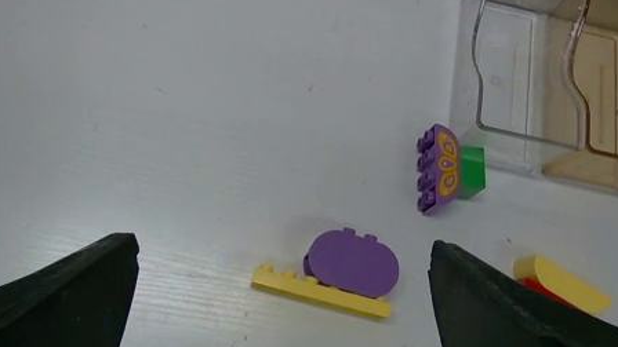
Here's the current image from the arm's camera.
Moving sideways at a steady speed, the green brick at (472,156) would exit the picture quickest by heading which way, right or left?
right
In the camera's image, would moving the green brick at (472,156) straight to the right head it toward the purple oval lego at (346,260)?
no
